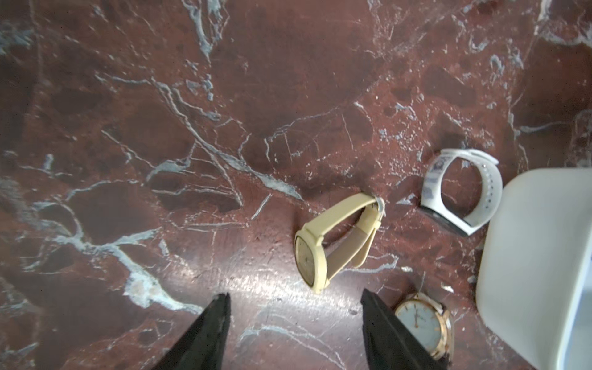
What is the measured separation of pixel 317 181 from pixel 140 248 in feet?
0.420

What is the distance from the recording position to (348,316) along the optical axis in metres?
0.173

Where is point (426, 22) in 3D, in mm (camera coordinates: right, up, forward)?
(98, 113, 154)

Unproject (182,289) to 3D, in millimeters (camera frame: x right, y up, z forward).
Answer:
(-80, -69, 146)

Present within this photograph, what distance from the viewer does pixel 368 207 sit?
156 millimetres

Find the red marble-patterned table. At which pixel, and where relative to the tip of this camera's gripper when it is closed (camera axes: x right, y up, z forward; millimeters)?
[160, 128], offset (-86, 84, 36)

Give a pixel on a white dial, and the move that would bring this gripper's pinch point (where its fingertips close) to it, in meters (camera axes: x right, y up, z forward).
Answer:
[419, 327], offset (0.096, -0.053, 0.064)

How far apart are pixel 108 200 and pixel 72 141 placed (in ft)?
0.123

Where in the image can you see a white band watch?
(430, 192)

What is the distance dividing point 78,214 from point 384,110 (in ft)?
0.708

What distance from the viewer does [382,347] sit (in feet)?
0.247

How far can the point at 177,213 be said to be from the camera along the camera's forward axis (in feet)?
0.457

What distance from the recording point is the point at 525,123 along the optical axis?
0.182 metres

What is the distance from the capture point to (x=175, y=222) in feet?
0.458

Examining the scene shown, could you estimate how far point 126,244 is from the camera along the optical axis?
0.136 m

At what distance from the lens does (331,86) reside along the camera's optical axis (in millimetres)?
147

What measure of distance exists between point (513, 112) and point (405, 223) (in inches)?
5.16

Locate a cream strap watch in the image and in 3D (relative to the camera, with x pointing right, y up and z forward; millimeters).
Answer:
[306,259], at (7, -47, 139)

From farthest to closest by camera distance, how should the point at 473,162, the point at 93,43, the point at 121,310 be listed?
1. the point at 473,162
2. the point at 121,310
3. the point at 93,43

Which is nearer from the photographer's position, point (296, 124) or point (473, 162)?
point (296, 124)

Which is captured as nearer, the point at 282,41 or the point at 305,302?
the point at 282,41
